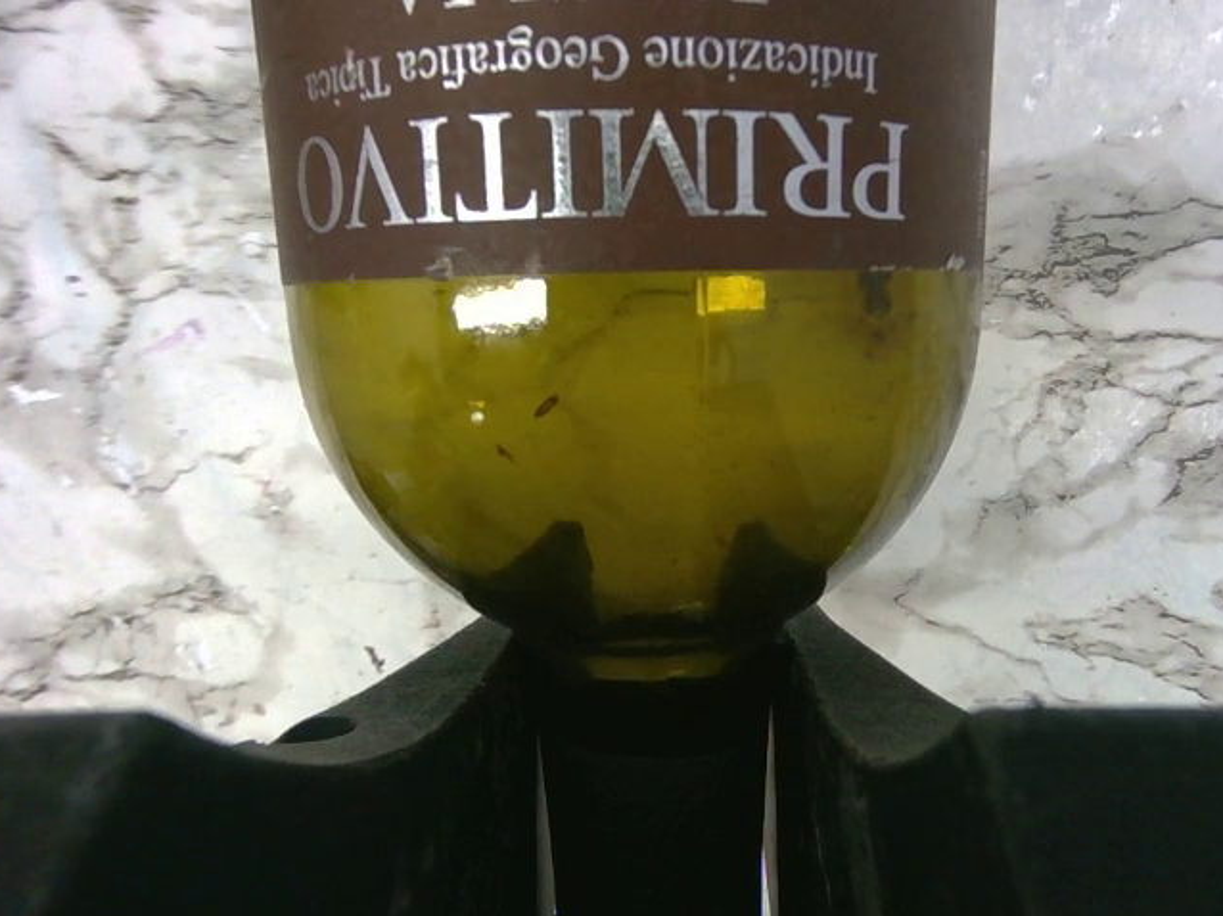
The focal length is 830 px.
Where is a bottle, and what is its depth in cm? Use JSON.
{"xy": [629, 202], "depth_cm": 7.0}
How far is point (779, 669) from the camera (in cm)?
10.2
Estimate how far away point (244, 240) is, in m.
0.212
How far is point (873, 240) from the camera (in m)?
0.078
